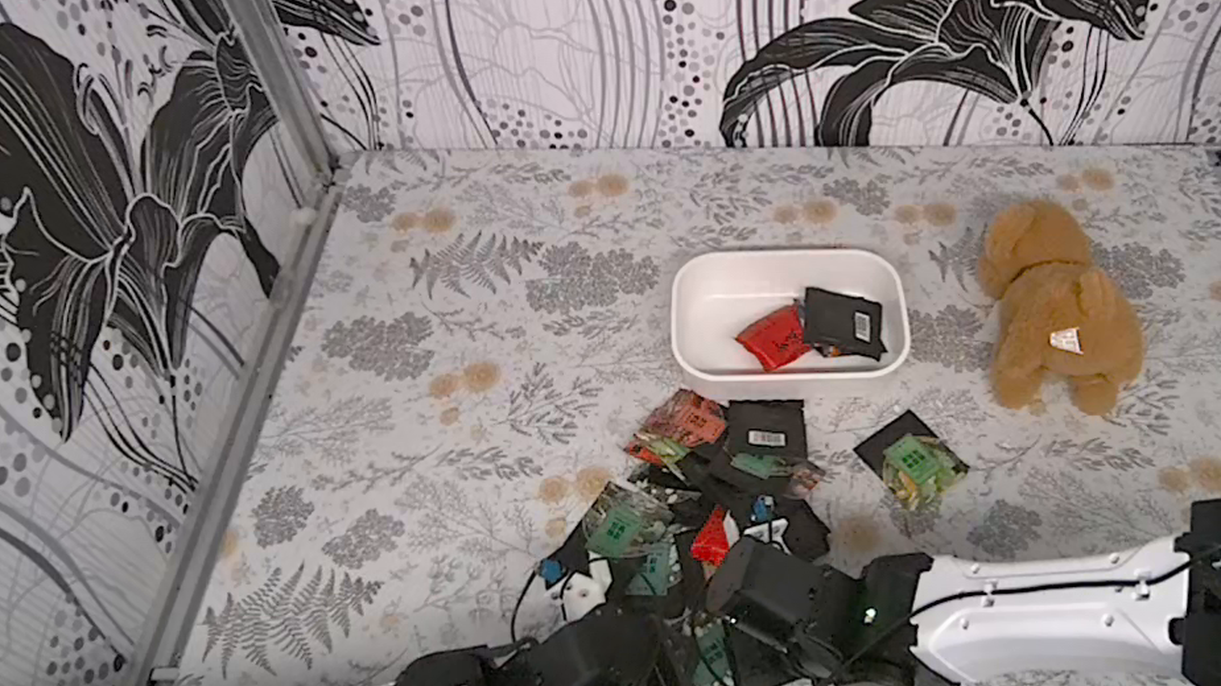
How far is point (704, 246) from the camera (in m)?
1.15
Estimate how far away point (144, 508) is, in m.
0.92
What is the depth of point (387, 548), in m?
0.92
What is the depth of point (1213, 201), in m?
1.19
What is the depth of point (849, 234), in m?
1.16
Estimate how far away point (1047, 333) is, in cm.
92.8
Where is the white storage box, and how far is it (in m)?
(713, 294), 1.073 m
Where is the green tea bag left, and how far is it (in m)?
(627, 524), 0.917 m
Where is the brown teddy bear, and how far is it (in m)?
(1056, 315), 0.919 m
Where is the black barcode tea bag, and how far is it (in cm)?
(766, 438), 95.1 cm
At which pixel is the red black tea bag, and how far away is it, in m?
(684, 422), 0.968 m
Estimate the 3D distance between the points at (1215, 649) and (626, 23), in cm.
88.7
